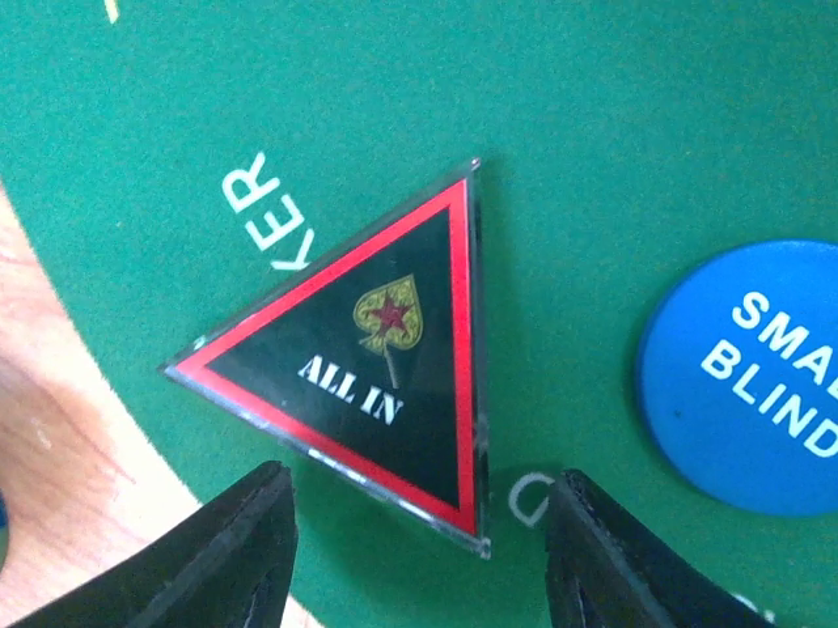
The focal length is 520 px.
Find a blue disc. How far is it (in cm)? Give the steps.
Position in the image: (737, 360)
Edges: (737, 249), (737, 505)
Span in pixels = 505 - 249 = 256 px
Real span ≈ 4.5 cm
Distance from the camera = focal length · real span / span in pixels = 520 · 4.5 / 256 = 9.1 cm
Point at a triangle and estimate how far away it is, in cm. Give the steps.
Position in the image: (356, 363)
Edges: (162, 368), (480, 357)
Span in pixels = √((480 - 162)² + (368 - 357)²) = 318 px
Real span ≈ 5.7 cm
Distance from the camera = focal length · real span / span in pixels = 520 · 5.7 / 318 = 9.3 cm
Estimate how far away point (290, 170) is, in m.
0.099
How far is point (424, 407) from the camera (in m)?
0.087
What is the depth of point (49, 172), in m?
0.104
